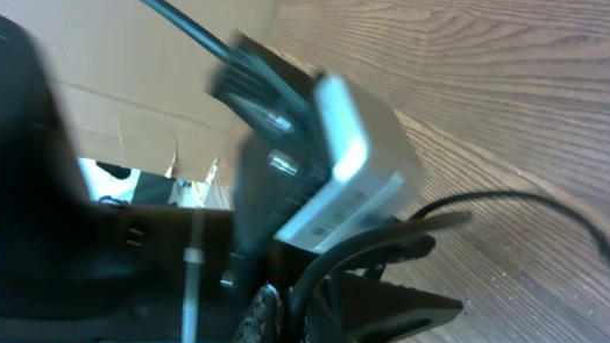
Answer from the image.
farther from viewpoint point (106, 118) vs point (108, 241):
Point (106, 118).
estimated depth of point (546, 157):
315 mm.
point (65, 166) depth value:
101 mm.
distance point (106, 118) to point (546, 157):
798 mm.
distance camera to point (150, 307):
132 mm.
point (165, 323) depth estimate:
135 mm.
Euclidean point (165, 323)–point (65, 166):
67 mm.
